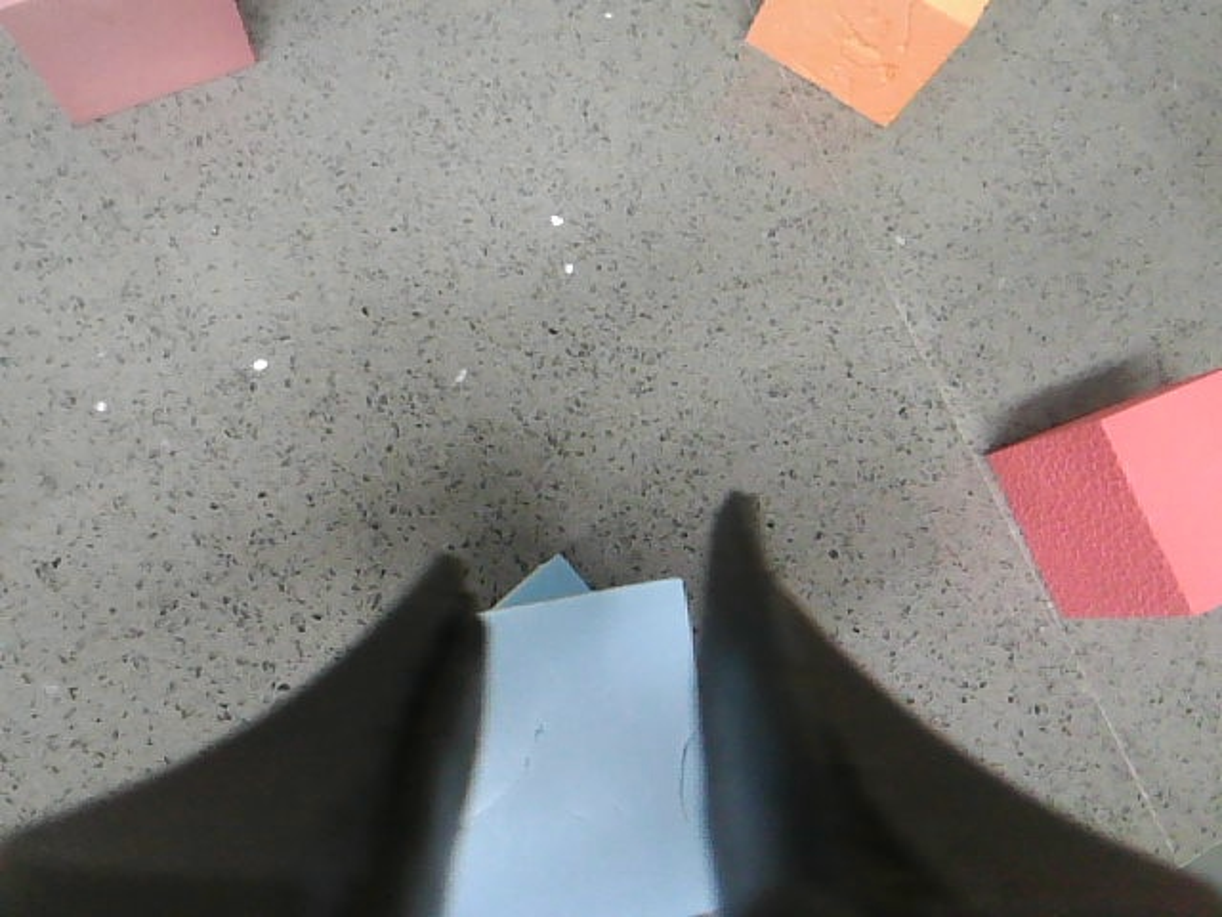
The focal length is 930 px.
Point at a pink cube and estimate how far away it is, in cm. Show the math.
Location: (1114, 495)
Edge pixels: (1104, 412), (1175, 614)
Size in the image = sqrt((1175 - 1104)^2 + (614 - 412)^2) = 214 px
Actual size ≈ 6.0 cm
Distance from the camera = focal length * actual size / size in the image = 930 * 6.0 / 214 = 26.1 cm
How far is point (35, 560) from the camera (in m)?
0.273
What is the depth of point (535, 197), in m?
0.323
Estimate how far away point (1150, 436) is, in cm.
26.9
